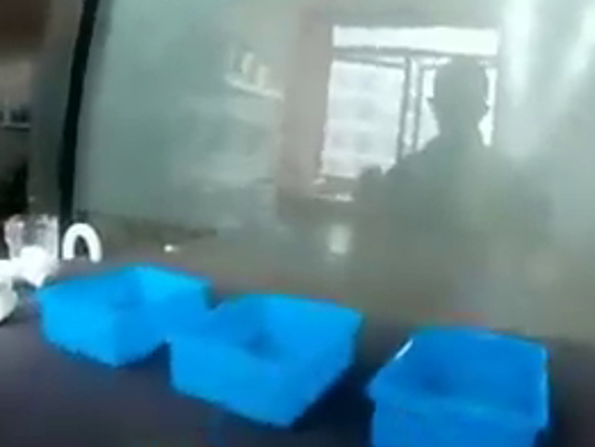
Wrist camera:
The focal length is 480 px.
### How far does pixel (33, 108) lie from the point of view of this shot? Give it in millimeters.
I'd say 866 millimeters.

### Distance of pixel (352, 429) relative to pixel (204, 352)? Give it in millimeters.
125 millimeters

### Report the point-to-point distance between pixel (393, 445) and pixel (94, 425). Give it in millimeters.
About 210 millimeters, straight-line.

### how far between pixel (557, 21) and pixel (183, 443)
Give it in millimeters.
It's about 631 millimeters.

### Give the depth of pixel (94, 425) relative to the camera. Give it in millimeters.
Roughly 302 millimeters from the viewpoint.

### Distance of pixel (204, 352) from the lens? Give it in millimeters.
I'd estimate 352 millimeters.

### Give the depth of pixel (183, 443) relative to the camera. Give it in millimeters.
Estimated at 298 millimeters.

